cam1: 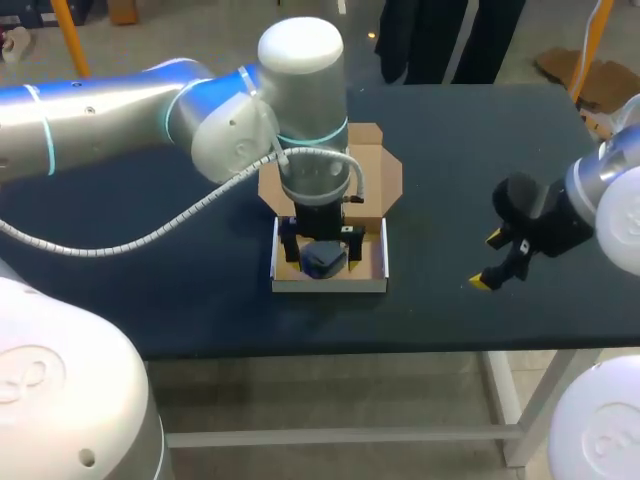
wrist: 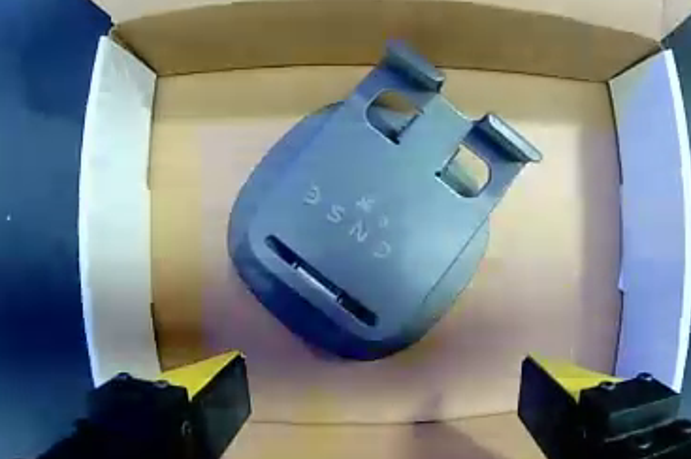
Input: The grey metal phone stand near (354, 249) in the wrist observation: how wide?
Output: 0.077 meters
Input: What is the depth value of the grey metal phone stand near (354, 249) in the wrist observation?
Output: 0.112 meters
